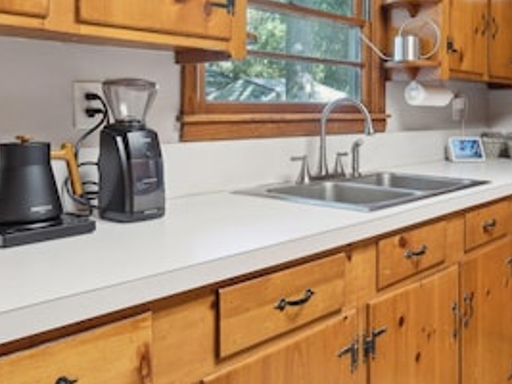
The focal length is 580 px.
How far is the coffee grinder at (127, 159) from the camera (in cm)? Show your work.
Endpoints: (132, 77), (131, 222)
Physical span ~ 33.5 cm
Span in the image = sqrt((132 - 131)**2 + (222 - 77)**2) = 145 px
Distance = focal length * physical span / span in the image = 580 * 33.5 / 145 = 134.0 cm
